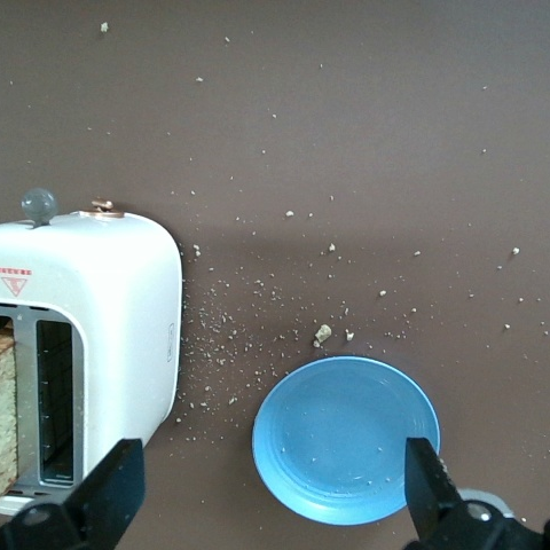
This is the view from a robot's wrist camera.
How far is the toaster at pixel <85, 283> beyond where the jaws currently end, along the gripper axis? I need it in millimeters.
133 millimeters
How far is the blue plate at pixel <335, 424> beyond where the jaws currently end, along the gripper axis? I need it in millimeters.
308 millimeters
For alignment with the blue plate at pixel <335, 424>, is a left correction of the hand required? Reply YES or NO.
NO
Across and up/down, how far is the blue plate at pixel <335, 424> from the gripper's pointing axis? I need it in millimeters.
right 44 millimeters, down 122 millimeters
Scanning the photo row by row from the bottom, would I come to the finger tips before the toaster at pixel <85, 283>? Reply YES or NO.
YES
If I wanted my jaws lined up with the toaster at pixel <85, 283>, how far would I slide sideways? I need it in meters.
left 0.135 meters
